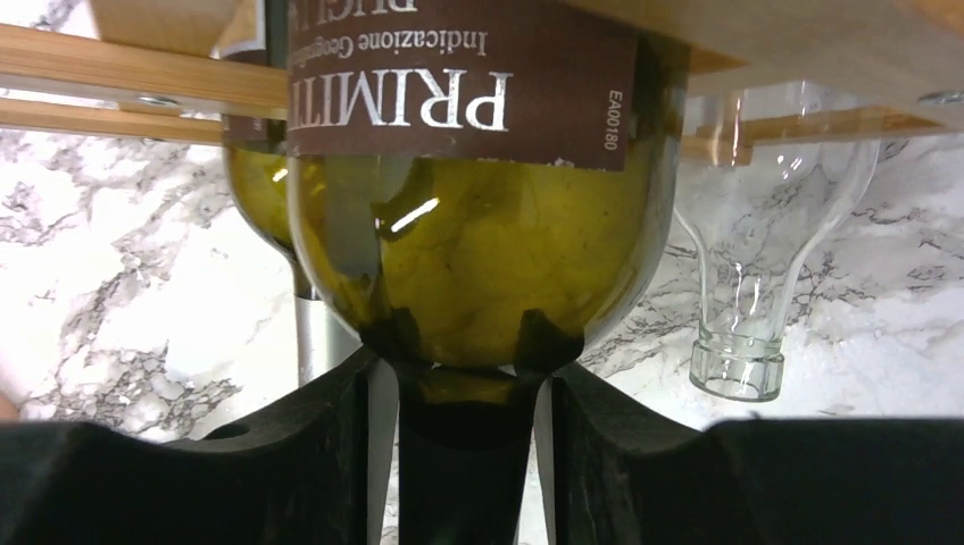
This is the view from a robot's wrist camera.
distance, fingertips to the wine bottle at [487, 112]: 0.09 metres
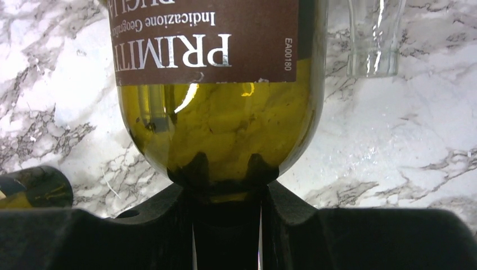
distance, fingertips to the wine bottle at [35, 188]: 0.25 metres
